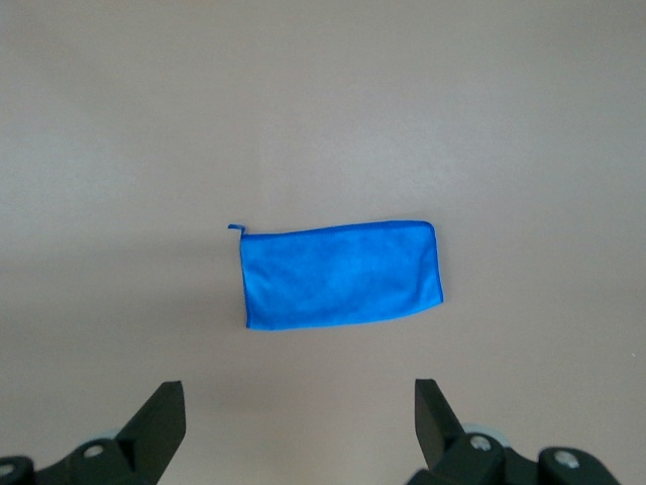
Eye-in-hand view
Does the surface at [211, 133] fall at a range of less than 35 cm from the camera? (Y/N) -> N
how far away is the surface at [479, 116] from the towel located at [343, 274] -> approximately 30.2 cm
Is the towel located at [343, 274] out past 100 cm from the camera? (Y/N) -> N
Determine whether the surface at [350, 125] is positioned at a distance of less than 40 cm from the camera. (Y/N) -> N
